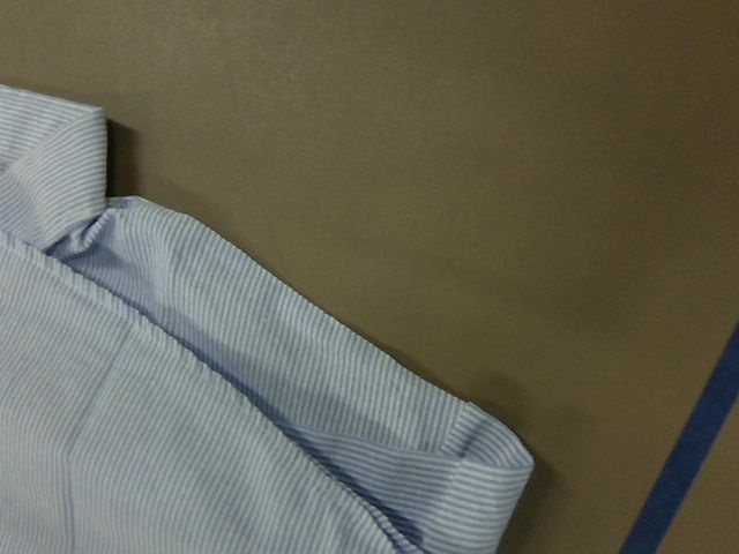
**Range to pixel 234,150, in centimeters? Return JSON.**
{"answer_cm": 23.0}

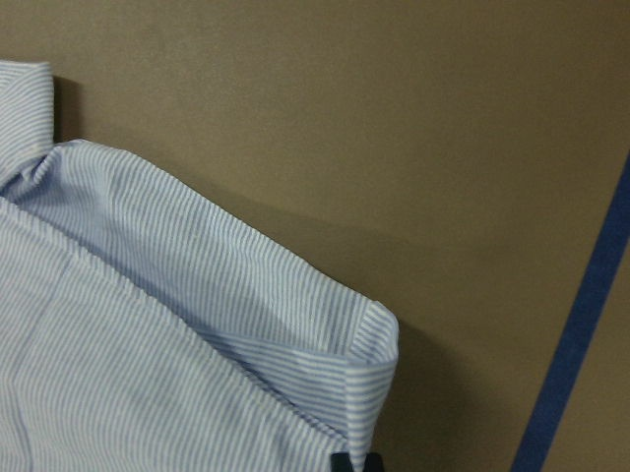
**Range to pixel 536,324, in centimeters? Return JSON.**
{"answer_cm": 17.3}

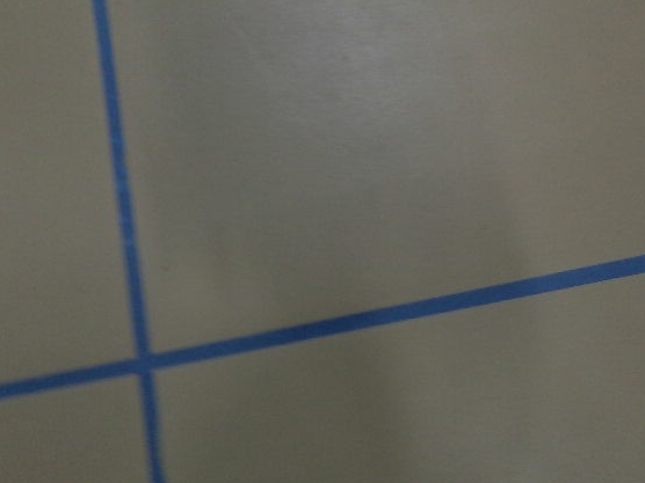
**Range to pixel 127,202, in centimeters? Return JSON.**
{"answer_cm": 34.9}

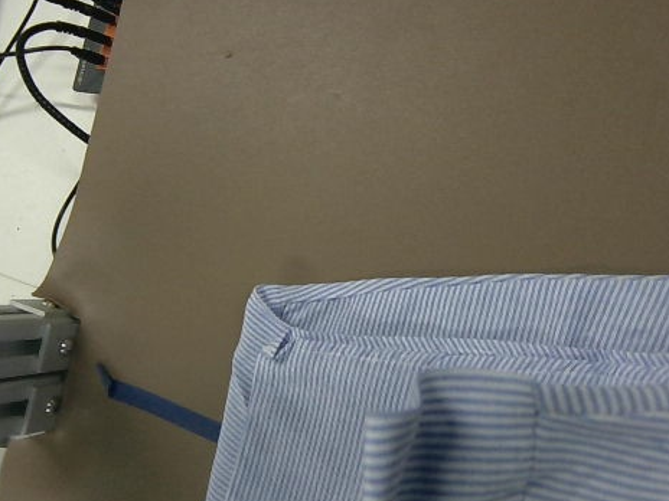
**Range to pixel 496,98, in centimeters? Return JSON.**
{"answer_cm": 28.8}

